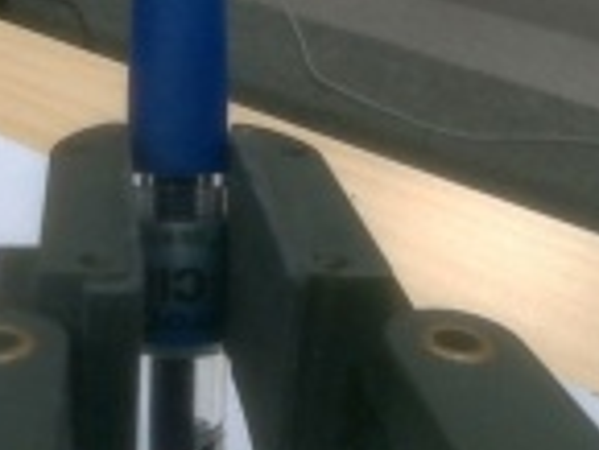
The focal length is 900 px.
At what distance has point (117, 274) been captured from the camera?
0.225ft

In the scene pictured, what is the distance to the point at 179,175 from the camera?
0.087 metres

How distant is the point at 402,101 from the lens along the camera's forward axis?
1602 millimetres

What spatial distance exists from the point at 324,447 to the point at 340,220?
1.9cm

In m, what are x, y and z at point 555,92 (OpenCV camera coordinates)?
(0.430, -0.234, 1.671)

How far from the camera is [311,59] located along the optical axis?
65.15 inches

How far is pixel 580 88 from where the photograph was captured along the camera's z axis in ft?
5.532

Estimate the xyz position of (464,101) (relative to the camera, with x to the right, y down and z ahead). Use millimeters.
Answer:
(273, -215, 1622)

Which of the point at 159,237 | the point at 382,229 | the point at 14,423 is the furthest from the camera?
the point at 382,229

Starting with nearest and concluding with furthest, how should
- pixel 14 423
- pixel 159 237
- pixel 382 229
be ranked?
pixel 14 423, pixel 159 237, pixel 382 229

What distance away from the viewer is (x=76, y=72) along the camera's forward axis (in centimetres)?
44.4

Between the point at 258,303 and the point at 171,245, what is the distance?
12 mm

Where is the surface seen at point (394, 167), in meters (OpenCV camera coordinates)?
(0.040, -0.027, 0.422)

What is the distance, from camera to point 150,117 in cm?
8.6

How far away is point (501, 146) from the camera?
1.548 meters

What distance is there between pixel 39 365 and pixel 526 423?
0.032 metres

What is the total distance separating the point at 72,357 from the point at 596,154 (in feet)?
5.176

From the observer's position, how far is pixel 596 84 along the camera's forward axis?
5.573ft

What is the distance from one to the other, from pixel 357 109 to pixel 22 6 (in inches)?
26.54

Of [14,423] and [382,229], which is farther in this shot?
[382,229]

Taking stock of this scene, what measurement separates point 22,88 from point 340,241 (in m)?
0.385
